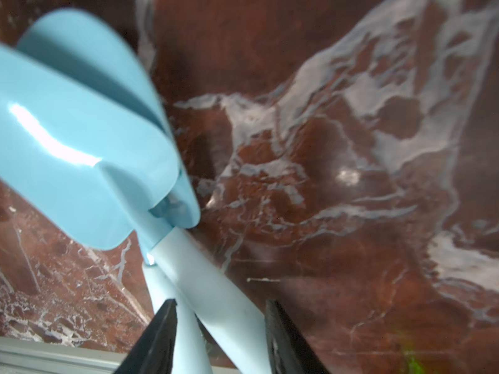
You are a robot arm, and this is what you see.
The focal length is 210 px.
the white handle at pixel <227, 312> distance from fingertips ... 0.3 cm
